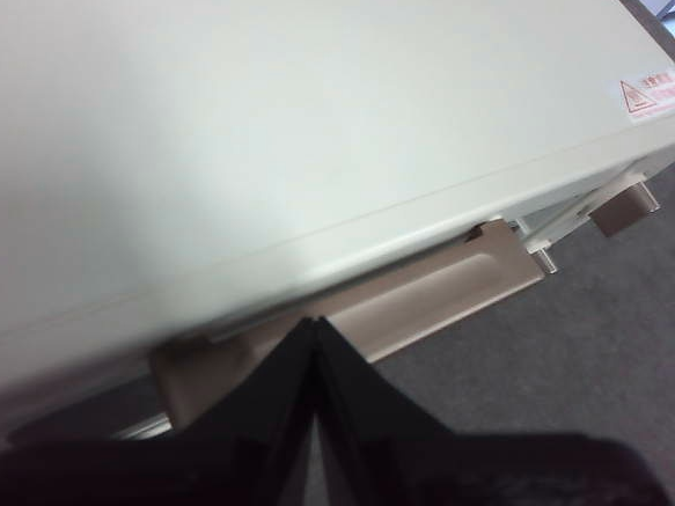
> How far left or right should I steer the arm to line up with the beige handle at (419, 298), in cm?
Roughly 3.5 centimeters right for the beige handle at (419, 298).
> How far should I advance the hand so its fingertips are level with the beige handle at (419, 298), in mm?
52 millimeters.
